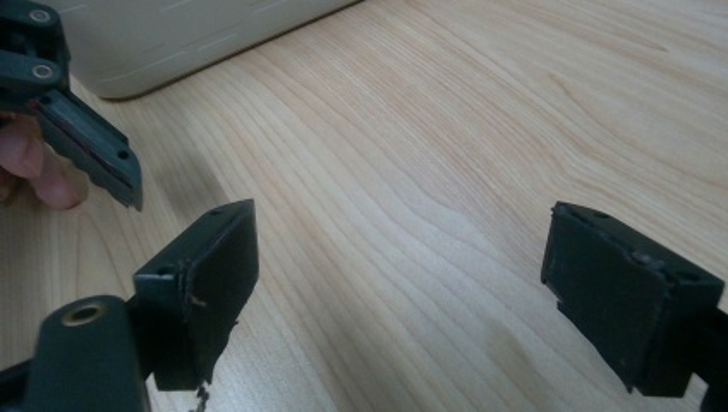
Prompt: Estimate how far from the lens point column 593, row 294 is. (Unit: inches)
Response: ~3.1 inches

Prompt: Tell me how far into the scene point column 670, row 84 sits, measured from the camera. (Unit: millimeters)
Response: ~177 millimeters

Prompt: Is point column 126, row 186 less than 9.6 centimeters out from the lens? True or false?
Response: false

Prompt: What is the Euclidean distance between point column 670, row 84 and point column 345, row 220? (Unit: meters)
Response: ~0.169 meters

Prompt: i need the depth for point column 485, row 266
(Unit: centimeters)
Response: ~13.3 centimeters

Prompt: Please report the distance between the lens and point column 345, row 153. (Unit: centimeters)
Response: ~17.3 centimeters

